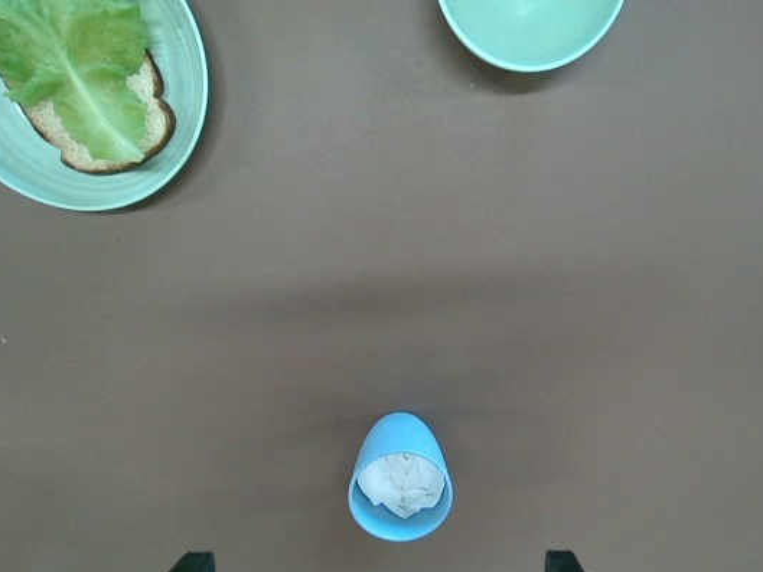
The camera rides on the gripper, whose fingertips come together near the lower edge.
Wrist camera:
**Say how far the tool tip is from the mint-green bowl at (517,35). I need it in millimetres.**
395 millimetres.

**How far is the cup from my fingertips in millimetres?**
285 millimetres.

